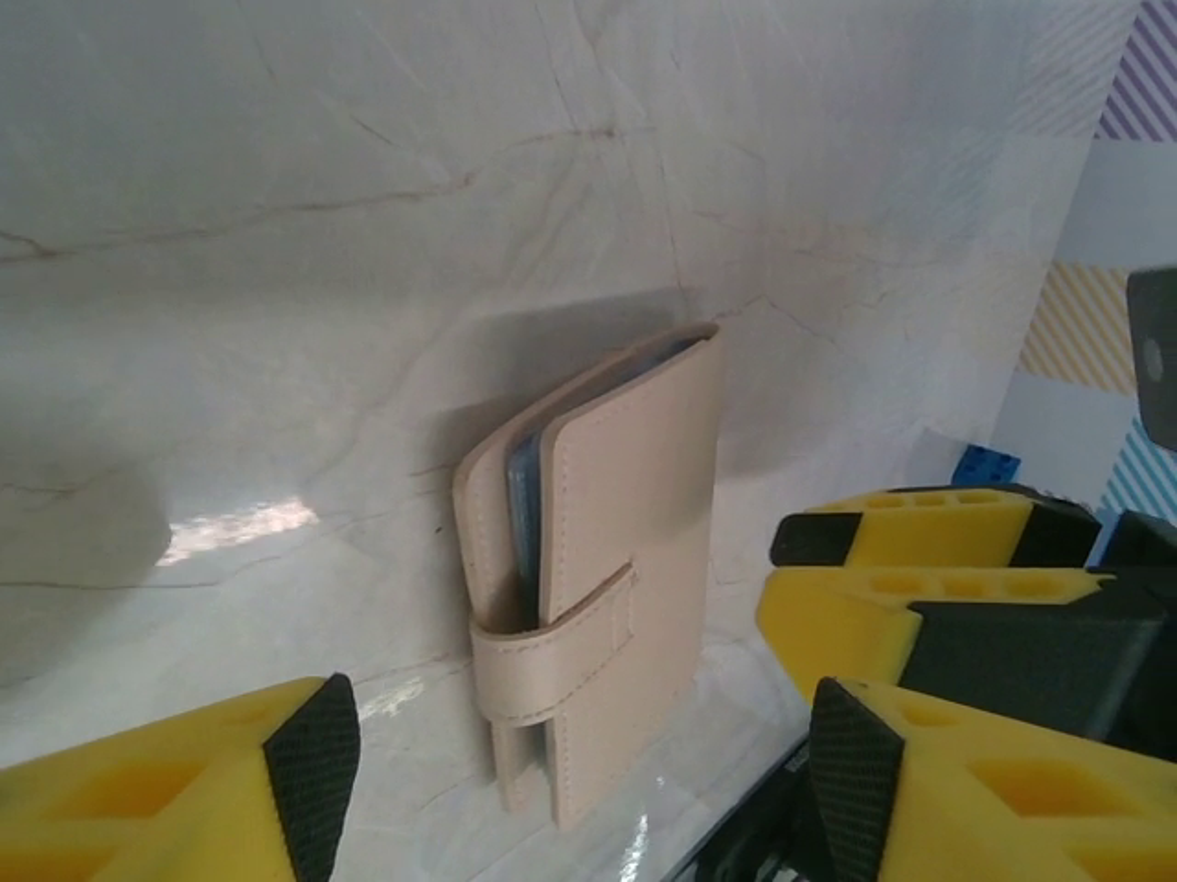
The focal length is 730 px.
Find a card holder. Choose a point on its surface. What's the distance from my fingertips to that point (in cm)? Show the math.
Where the fingertips would meet: at (584, 716), depth ≈ 9.3 cm
Card holder: at (594, 678), depth ≈ 15.9 cm
Forward = object depth - fingertip depth = 15.9 - 9.3 = 6.6 cm
Right of the fingertips ≈ 0.3 cm
Down from the fingertips ≈ 1.7 cm
Total distance = sqrt(forward^2 + right^2 + down^2) = sqrt(6.6^2 + 0.3^2 + 1.7^2) = 6.8 cm
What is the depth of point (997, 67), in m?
0.288
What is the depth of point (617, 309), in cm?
15.8
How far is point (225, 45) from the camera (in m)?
0.085
